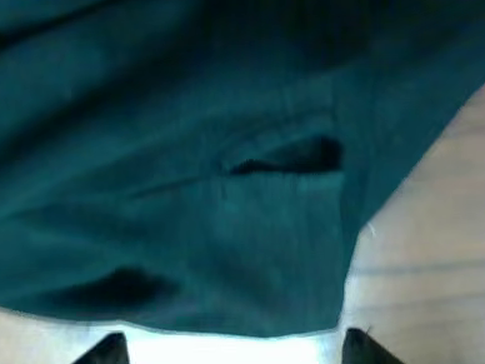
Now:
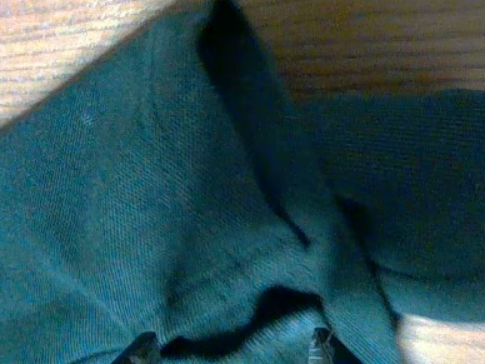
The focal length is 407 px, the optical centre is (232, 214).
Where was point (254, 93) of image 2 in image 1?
out of view
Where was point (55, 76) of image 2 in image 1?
out of view
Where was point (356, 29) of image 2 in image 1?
out of view
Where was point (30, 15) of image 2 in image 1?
out of view
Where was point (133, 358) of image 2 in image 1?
on the gripper
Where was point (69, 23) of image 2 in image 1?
out of view
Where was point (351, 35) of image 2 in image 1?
out of view
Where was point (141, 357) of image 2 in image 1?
on the gripper
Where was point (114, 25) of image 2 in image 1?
out of view
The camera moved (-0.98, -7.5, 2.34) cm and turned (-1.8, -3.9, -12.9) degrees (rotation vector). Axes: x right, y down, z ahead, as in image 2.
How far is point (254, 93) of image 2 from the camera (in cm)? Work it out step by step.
In image 1: out of view, so can't triangulate
Depth by eye: about 10.6 cm
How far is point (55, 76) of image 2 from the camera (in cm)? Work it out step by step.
In image 1: out of view, so can't triangulate
Depth by eye: about 12.1 cm
